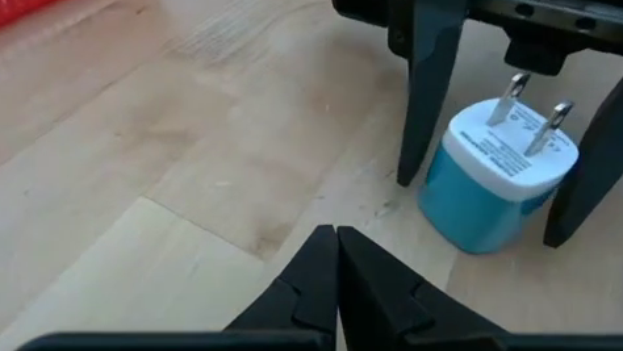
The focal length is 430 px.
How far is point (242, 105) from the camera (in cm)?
16.5
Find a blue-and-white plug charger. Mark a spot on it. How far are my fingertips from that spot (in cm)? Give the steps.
Where the fingertips would meet: pixel (333, 240), depth: about 11.0 cm
Blue-and-white plug charger: pixel (505, 157), depth: about 10.7 cm
Forward = object depth - fingertip depth = 10.7 - 11.0 = -0.3 cm
Right of the fingertips: about 4.3 cm
Down from the fingertips: about -2.1 cm
Total distance = sqrt(forward^2 + right^2 + down^2) = sqrt((-0.3)^2 + 4.3^2 + (-2.1)^2) = 4.8 cm
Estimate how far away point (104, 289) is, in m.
0.111
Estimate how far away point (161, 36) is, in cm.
19.3
